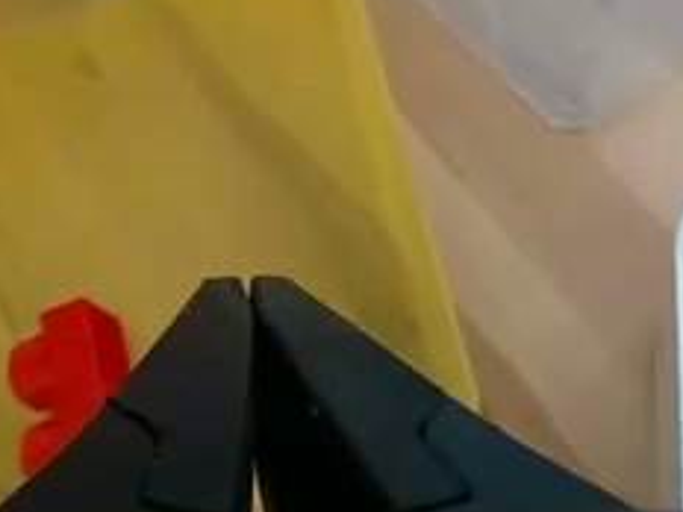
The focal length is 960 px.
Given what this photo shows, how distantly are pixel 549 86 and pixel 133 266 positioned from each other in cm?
17.3

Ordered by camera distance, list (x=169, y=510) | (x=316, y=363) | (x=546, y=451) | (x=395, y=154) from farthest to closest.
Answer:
(x=395, y=154), (x=546, y=451), (x=316, y=363), (x=169, y=510)

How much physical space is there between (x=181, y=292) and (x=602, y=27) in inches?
7.03

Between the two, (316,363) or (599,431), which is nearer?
(316,363)

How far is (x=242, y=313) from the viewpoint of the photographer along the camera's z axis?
0.096 m

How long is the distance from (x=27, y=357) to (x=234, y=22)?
0.176 m

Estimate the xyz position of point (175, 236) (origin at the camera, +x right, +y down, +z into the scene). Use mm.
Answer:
(-68, -8, 385)

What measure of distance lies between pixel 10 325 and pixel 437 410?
13.09 inches

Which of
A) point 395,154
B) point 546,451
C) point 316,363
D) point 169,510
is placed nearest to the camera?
point 169,510

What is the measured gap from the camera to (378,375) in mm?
82

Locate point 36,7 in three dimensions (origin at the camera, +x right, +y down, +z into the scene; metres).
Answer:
(-0.140, -0.114, 0.420)

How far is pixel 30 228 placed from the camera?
394 mm

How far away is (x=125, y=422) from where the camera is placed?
0.071m

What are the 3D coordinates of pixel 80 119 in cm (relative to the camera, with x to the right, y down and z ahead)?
(-11.5, -6.0, 41.1)

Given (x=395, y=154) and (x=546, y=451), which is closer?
(x=546, y=451)

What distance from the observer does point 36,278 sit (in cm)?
38.4

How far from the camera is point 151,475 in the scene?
0.210ft

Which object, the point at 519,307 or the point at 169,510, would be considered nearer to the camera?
the point at 169,510

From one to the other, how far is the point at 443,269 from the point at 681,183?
90 millimetres

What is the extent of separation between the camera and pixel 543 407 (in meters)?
0.345

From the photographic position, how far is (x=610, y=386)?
1.133 ft

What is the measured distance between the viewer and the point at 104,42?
425mm

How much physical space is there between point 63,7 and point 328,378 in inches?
15.18
